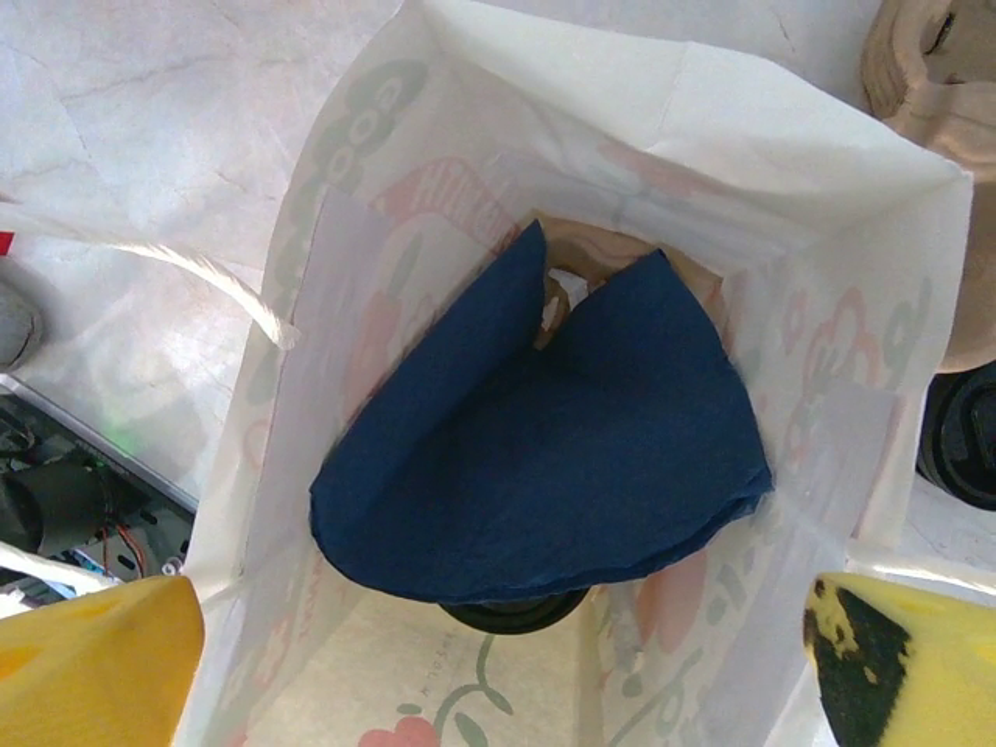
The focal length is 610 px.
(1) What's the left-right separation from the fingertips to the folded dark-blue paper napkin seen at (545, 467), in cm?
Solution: 1.9 right
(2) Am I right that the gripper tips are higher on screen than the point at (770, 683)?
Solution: yes
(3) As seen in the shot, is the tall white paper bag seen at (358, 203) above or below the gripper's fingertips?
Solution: above
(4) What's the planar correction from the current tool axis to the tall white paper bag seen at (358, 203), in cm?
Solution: 3.5 left and 4.4 up
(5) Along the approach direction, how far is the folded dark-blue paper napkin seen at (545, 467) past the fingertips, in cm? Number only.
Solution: 13.2
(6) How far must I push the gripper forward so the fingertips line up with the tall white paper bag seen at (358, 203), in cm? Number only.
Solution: 8.8
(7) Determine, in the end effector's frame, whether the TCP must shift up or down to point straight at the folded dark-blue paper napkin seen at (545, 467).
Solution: down
